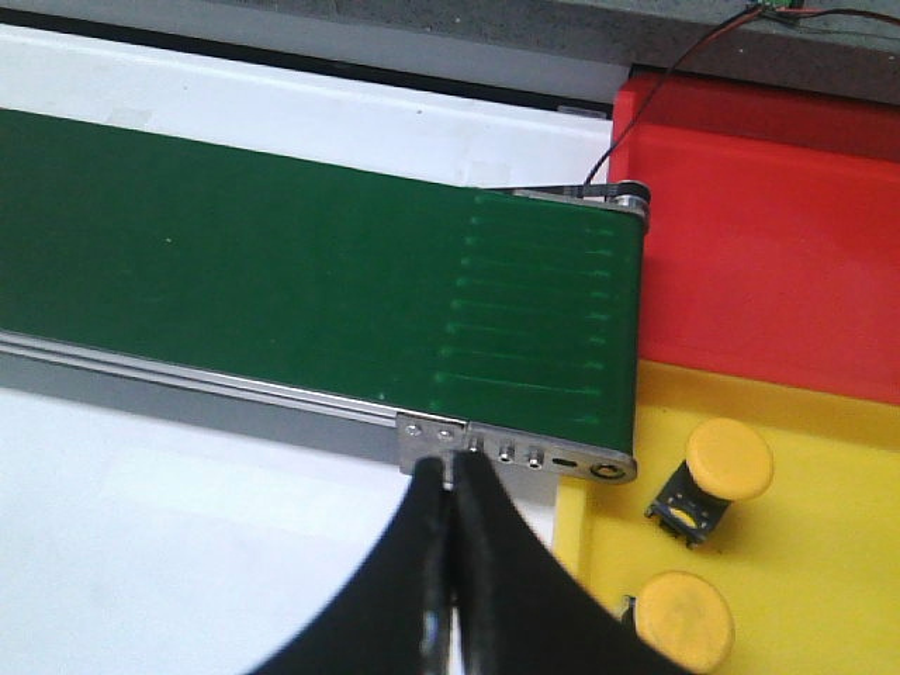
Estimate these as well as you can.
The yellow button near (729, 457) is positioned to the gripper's right.
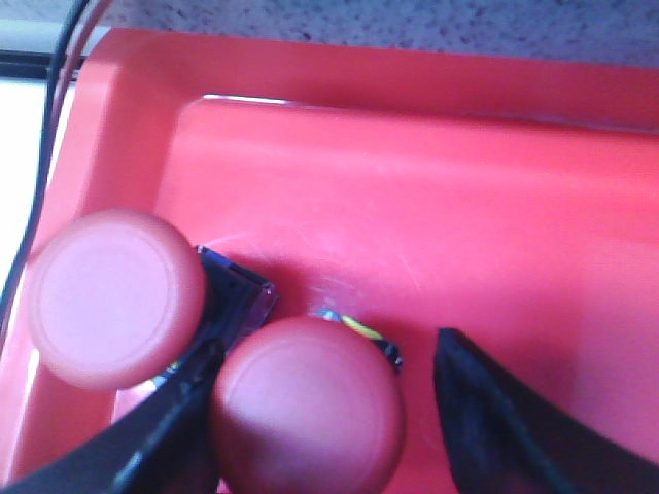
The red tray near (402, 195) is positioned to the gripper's right.
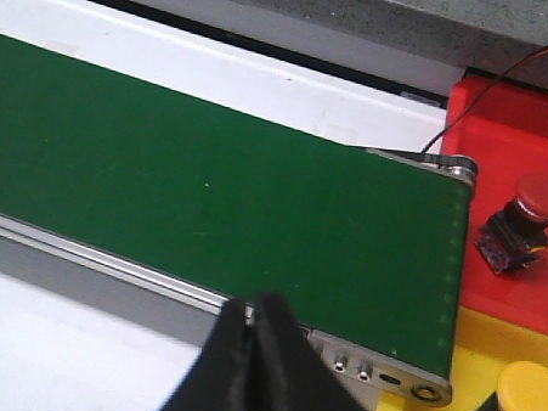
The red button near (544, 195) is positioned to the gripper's right.
